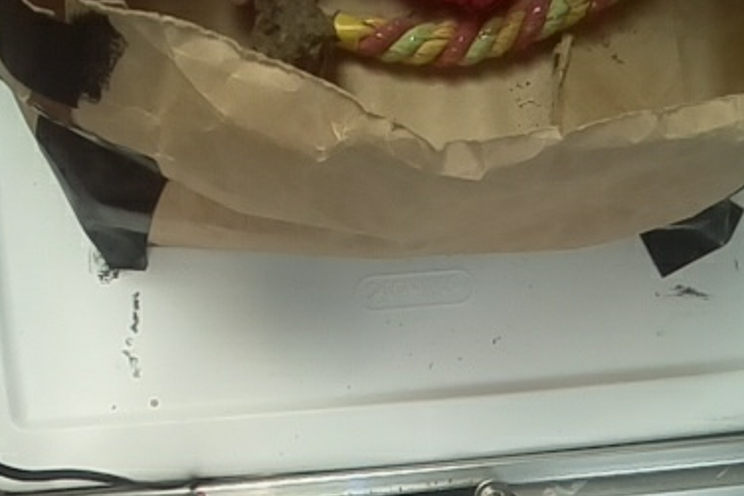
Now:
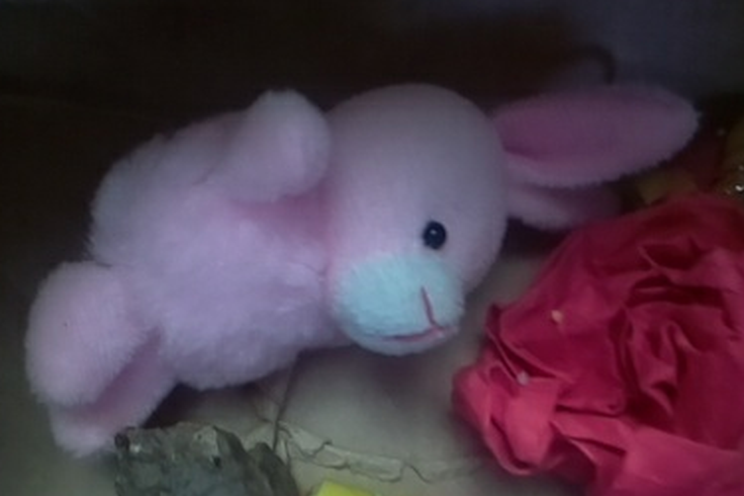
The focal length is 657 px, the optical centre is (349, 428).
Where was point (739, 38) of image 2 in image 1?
out of view
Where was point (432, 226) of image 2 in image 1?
out of view
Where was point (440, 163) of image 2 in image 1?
out of view
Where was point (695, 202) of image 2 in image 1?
out of view
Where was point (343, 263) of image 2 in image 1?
out of view
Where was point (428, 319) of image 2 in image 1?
out of view
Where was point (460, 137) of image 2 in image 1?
out of view
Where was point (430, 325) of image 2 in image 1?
out of view
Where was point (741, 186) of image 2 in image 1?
out of view
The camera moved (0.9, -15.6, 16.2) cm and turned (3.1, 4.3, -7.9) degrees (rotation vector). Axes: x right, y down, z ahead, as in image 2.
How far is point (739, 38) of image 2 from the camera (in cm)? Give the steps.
In image 1: out of view, so can't triangulate
Depth by eye ≈ 10.8 cm
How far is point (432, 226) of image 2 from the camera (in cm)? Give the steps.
In image 1: out of view, so can't triangulate
Depth by eye ≈ 9.1 cm
